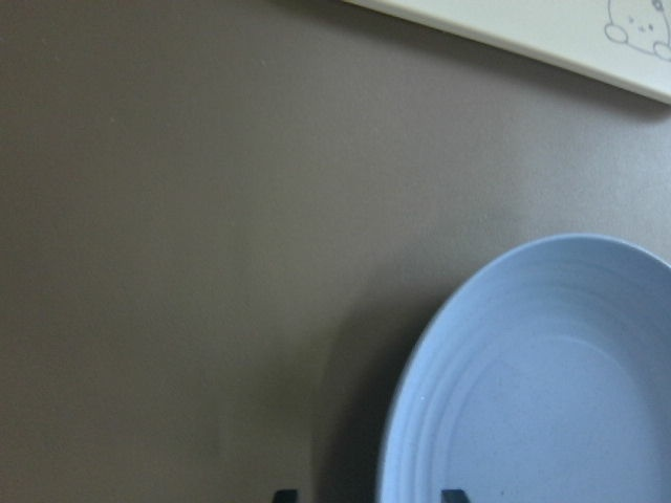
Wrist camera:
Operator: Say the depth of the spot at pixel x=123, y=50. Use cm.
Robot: around 19.7 centimetres
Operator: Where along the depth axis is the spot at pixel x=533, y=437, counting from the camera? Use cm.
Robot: around 22.9 centimetres
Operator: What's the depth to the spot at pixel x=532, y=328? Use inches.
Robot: around 9.4 inches
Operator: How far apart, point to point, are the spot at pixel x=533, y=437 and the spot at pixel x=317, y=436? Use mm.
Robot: around 106 millimetres
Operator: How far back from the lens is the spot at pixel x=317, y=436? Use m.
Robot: around 0.197 metres
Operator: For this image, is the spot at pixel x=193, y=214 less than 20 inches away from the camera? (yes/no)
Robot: yes
